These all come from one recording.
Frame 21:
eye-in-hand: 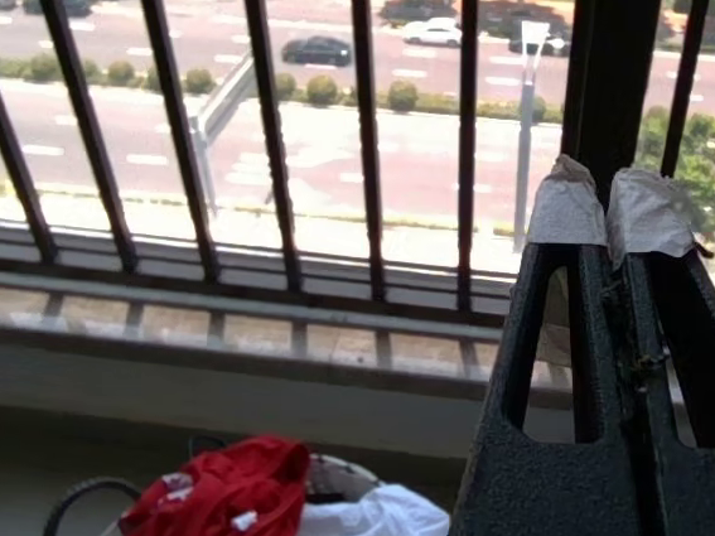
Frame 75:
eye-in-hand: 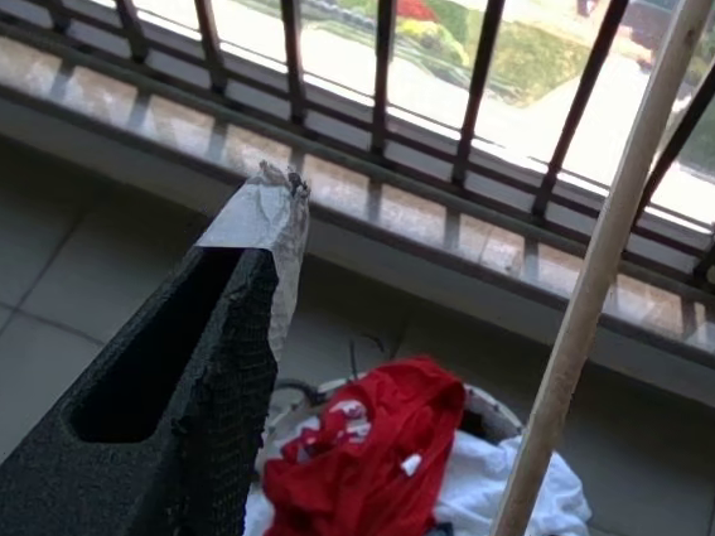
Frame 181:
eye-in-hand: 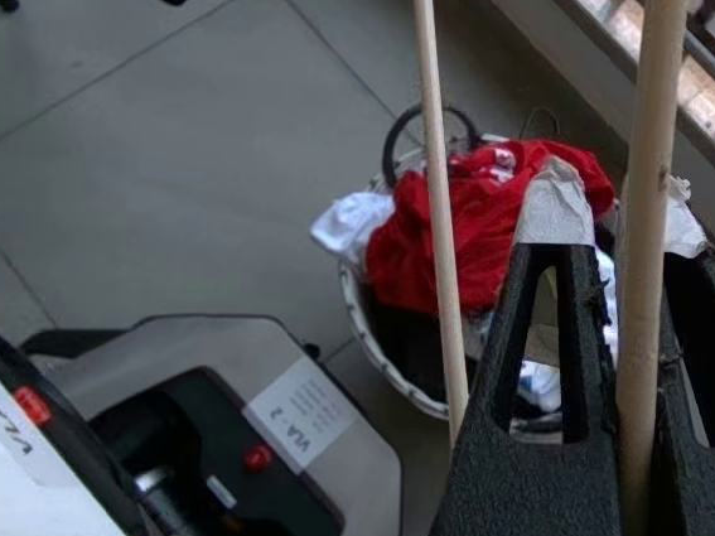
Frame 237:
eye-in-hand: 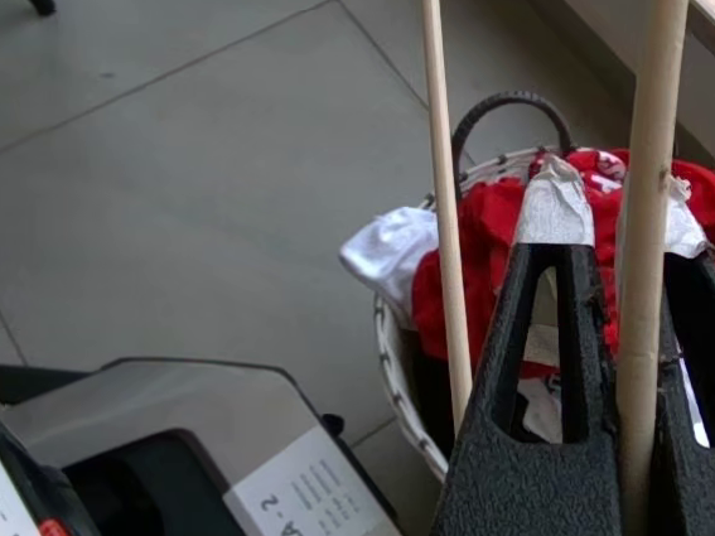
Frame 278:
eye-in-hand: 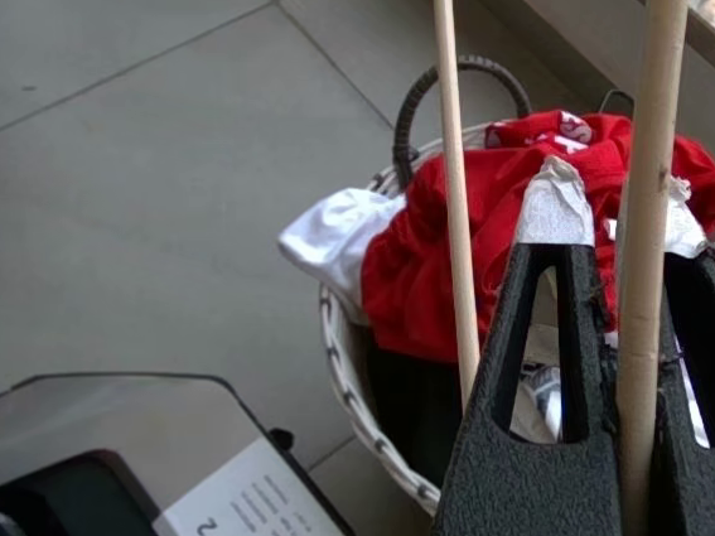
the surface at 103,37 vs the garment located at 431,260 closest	the garment located at 431,260
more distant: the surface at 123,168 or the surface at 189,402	the surface at 123,168
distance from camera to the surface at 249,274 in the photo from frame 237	1.078 m
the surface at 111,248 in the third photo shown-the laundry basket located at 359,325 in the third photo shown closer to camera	the laundry basket located at 359,325 in the third photo shown
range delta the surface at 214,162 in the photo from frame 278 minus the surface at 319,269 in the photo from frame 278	0.462 m
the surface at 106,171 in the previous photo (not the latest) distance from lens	1.162 m
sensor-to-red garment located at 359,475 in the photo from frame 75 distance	0.917 m
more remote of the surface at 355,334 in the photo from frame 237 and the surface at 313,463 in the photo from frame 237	the surface at 355,334 in the photo from frame 237
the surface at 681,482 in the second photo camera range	1.287 m
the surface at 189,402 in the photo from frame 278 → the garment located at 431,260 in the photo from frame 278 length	0.232 m
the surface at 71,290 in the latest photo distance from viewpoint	1.018 m
